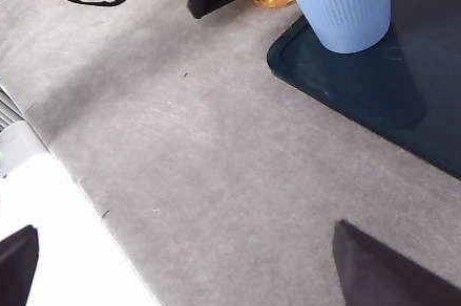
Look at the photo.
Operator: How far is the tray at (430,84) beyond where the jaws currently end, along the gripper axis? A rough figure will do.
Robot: 21cm
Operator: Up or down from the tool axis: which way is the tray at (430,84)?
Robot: down
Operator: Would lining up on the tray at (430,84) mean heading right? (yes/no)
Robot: yes
